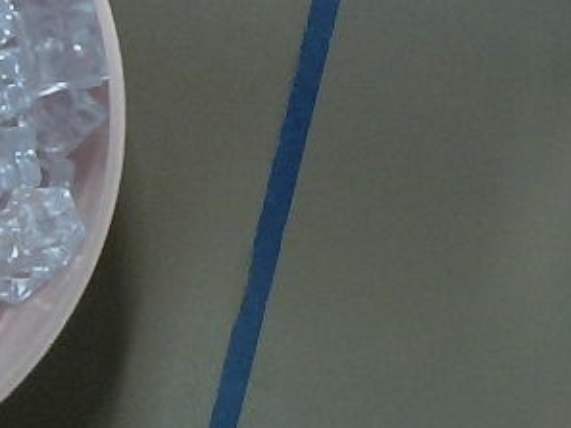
Checking: how far is the spot at pixel (183,356) from my camera right now (cm)? Number only.
33
Let me know the depth of the spot at pixel (77,296). Report lengths in cm. Number only.
23
how far is the spot at pixel (393,225) from the spot at pixel (18,423) in real life
Report lengths in cm. Number only.
15
